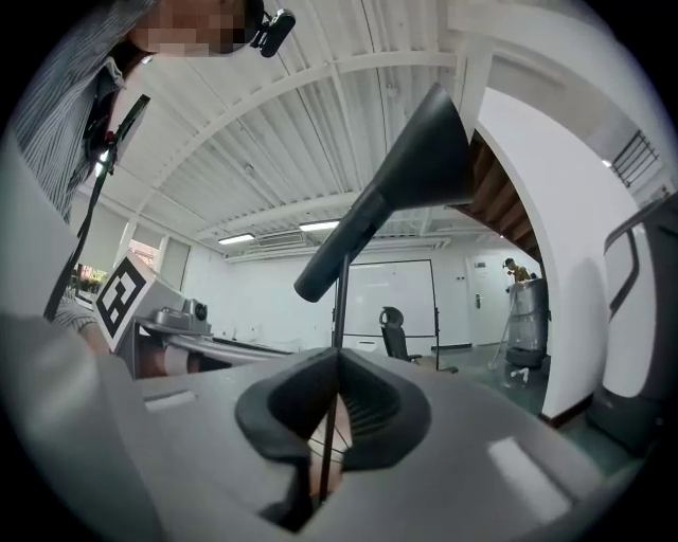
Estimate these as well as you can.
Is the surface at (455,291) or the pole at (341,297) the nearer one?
pole at (341,297)
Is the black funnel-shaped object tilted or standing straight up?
Tilted
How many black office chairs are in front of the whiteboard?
There is one black office chair.
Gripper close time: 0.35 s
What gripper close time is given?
The gripper close time is 0.35 s.
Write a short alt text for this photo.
Fisheye gripper view of a white room
